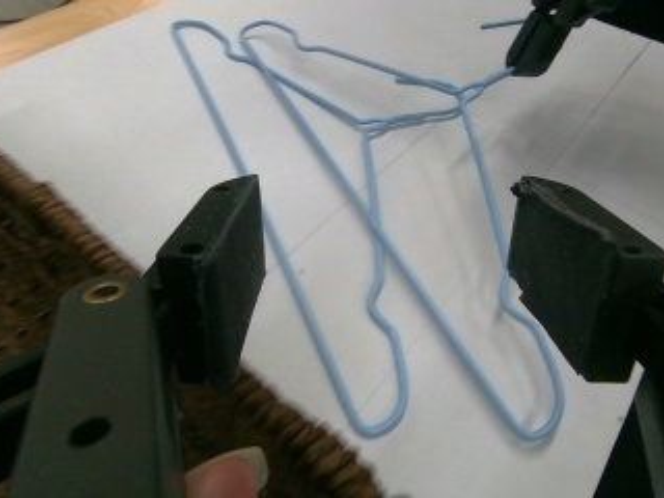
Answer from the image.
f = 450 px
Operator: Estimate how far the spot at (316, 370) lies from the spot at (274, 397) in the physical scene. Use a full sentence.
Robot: The real-world distance between the spot at (274, 397) and the spot at (316, 370) is approximately 12.5 cm.
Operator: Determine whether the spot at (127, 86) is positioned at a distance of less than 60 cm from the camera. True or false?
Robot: true
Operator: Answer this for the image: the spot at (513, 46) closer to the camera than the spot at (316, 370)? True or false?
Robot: false
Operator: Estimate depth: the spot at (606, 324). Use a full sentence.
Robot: The camera sees the spot at (606, 324) at a depth of 7.9 cm.
